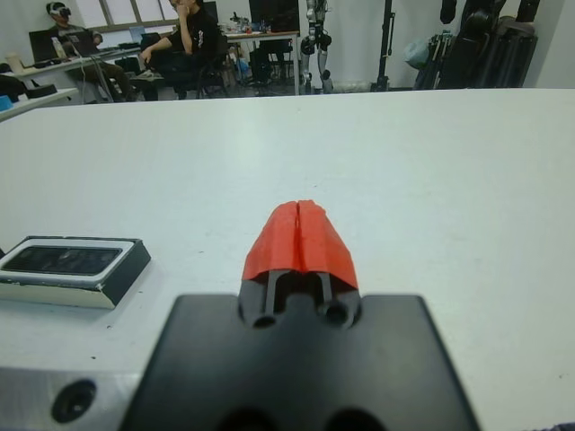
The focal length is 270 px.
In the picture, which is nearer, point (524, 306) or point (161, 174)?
point (524, 306)

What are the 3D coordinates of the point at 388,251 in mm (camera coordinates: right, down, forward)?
(69, 14, 201)

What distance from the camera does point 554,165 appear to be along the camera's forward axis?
0.291 metres

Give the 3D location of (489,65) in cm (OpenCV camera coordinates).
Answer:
(128.5, -111.7, 175.5)

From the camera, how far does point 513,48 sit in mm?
1720

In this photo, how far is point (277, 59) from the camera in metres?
2.971

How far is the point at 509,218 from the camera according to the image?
0.224 meters

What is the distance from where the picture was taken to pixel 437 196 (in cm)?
25.7

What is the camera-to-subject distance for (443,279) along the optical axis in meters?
0.177

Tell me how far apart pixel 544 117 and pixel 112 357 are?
61.8cm

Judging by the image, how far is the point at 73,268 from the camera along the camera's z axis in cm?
17.8

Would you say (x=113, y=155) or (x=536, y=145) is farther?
(x=113, y=155)

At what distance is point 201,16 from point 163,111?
1894 mm

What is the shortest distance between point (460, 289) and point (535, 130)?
0.361 meters

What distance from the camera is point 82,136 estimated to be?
489 mm

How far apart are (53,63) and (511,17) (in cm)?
329.7

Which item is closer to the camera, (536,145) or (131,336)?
(131,336)

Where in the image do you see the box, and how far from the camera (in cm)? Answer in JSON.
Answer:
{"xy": [76, 279], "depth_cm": 16.9}
